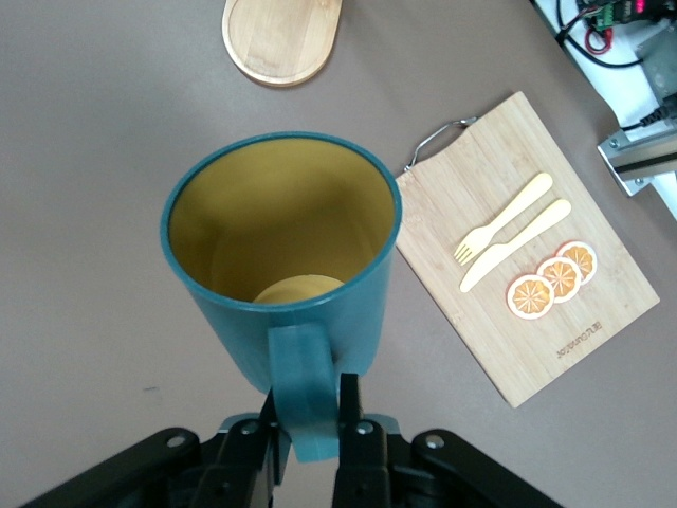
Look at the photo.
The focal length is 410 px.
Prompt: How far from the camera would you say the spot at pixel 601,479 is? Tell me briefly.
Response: The camera is 0.548 metres from the spot at pixel 601,479.

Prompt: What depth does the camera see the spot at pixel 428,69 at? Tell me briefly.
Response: Maybe 0.520 metres.

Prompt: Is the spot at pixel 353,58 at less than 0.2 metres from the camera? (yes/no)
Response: No

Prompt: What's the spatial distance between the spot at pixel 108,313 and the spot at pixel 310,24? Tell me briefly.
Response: Roughly 0.436 metres in a straight line.

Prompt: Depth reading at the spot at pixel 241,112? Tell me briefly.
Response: 0.509 metres, roughly.

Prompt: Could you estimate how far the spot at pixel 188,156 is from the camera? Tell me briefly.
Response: Maybe 0.507 metres.

